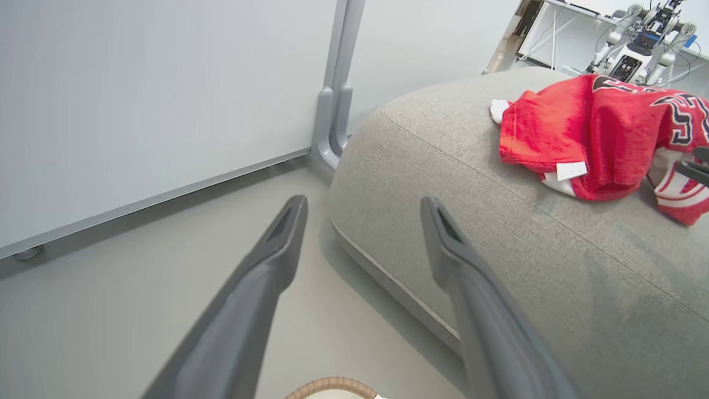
Measured in 3D, the distance from the point at <172, 295> to the metal post at <333, 106> is 0.512 m.
Measured in 3D, the distance from the point at <486, 330> to the point at <131, 84> is 0.483 m.
Measured in 3D, the distance from the point at <60, 26> to the point at <311, 147> is 0.490 m.
Measured in 3D, the distance from the point at <168, 96> to the point at <497, 194> is 0.473 m.
Checking the metal post at <333, 106> against the point at <172, 295>, the one with less depth is the point at <172, 295>.
The point at <131, 84> sits 0.363 m from the camera.
When the point at <168, 96> and the point at <311, 147> are compared by distance to the camera, the closer is the point at <168, 96>.
